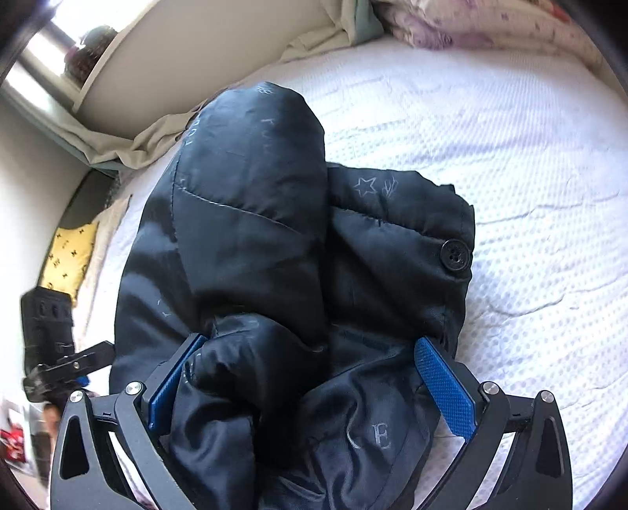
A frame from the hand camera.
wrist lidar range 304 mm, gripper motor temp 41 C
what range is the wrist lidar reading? 304 mm
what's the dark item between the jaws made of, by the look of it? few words Shiny synthetic fabric, maybe nylon
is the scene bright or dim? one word Bright
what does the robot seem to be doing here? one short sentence It seems to be folding or handling a dark garment on a bed.
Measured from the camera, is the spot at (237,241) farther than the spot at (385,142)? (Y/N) N
